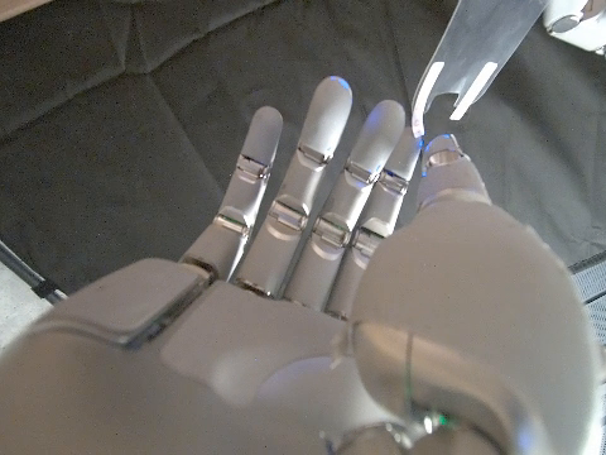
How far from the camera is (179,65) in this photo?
43.9 centimetres

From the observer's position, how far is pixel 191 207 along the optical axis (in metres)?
0.513

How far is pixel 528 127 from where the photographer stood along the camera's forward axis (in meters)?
0.548

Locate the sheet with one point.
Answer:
(469, 51)

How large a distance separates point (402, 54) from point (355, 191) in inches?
18.39

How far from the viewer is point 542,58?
515mm

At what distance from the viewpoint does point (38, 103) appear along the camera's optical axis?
17.09 inches

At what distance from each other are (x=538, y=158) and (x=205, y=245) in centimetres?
72.5

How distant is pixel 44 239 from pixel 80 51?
28.9 cm

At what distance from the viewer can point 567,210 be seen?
2.016 ft

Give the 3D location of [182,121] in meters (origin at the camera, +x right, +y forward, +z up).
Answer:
(-0.187, 0.462, 0.153)

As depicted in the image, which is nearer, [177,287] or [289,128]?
[177,287]

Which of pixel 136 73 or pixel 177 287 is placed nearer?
pixel 177 287

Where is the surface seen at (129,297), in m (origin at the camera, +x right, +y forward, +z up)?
(-0.038, 0.064, -0.014)

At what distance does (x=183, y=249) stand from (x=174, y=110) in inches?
8.82

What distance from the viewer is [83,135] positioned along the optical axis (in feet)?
1.491

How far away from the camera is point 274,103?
0.471 meters

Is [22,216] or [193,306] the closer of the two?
[193,306]
